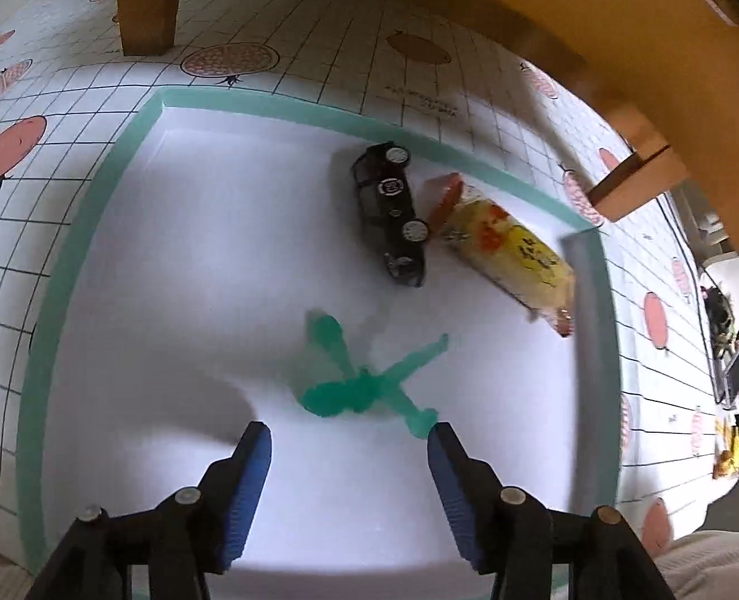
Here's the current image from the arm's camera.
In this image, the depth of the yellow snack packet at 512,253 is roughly 173 millimetres.
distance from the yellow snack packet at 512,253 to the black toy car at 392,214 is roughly 68 millimetres
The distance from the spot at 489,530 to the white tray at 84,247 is 190 millimetres.
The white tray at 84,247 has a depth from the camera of 121 millimetres.
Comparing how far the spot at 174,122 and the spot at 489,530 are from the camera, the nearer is the spot at 489,530.
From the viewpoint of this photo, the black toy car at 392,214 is 160 millimetres away.
